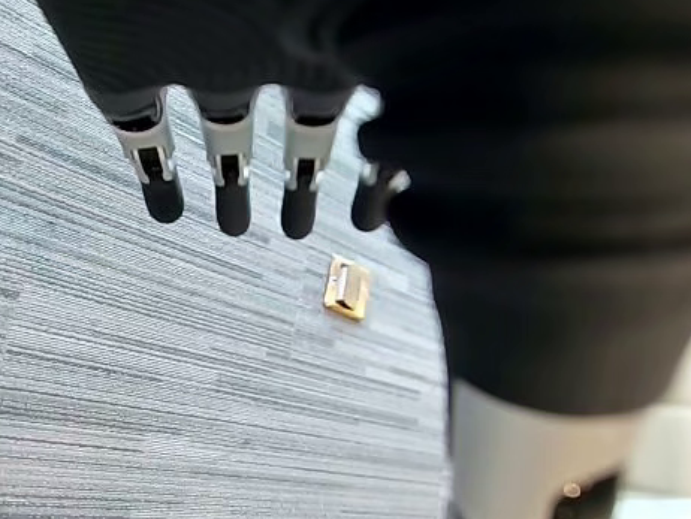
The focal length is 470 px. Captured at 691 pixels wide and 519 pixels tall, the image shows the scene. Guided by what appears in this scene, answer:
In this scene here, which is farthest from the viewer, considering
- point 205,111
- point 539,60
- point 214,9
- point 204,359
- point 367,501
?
point 367,501

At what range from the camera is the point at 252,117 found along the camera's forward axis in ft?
0.463

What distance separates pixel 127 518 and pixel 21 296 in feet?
1.030

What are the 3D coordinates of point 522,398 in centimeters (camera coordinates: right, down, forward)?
(2.3, 1.8, 6.1)

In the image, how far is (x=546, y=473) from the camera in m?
0.062

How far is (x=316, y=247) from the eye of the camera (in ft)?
2.717

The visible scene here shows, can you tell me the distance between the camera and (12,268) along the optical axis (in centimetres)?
52.2

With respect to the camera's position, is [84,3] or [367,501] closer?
[84,3]

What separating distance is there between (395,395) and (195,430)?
416 mm

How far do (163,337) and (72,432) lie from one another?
162 millimetres

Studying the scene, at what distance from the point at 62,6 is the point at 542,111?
0.072 metres

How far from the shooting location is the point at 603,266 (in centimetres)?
5.3

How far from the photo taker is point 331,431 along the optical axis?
0.800 meters

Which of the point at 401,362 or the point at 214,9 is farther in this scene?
the point at 401,362

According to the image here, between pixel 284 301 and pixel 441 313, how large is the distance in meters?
0.715

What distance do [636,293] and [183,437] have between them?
677 millimetres

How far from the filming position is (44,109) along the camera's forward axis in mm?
571

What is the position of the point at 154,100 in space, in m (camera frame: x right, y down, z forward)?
(-0.045, -0.037, 0.111)

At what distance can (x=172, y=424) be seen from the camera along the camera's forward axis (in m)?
0.619

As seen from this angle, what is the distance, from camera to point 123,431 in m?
0.575

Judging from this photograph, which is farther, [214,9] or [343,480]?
[343,480]

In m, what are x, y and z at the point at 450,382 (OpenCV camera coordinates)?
(0.016, 0.018, 0.070)

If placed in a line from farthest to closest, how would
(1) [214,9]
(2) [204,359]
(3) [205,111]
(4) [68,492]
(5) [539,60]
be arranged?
(2) [204,359]
(4) [68,492]
(3) [205,111]
(1) [214,9]
(5) [539,60]
